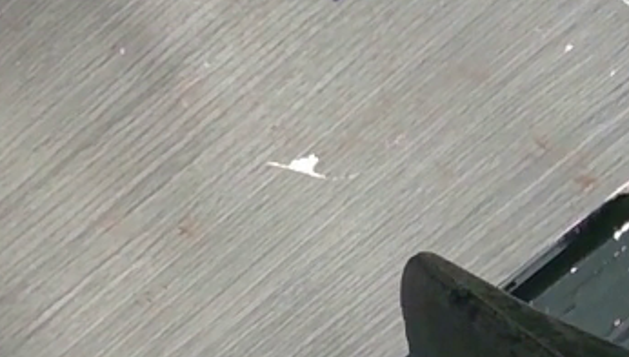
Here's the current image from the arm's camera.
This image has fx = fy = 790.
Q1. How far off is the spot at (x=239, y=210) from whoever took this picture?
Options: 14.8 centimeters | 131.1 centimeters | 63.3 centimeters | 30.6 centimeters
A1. 30.6 centimeters

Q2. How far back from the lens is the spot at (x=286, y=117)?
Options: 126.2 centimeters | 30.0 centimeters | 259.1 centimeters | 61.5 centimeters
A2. 30.0 centimeters

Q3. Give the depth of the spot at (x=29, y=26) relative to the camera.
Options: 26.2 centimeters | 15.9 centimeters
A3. 26.2 centimeters

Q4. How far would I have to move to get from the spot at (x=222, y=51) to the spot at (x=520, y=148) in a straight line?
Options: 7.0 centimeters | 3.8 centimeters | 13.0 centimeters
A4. 13.0 centimeters

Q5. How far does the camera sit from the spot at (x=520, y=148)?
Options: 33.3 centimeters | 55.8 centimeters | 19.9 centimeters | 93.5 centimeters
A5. 33.3 centimeters

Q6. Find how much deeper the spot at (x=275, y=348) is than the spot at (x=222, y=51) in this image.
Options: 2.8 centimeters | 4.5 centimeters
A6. 4.5 centimeters

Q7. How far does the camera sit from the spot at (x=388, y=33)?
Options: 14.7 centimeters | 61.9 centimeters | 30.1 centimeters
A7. 30.1 centimeters

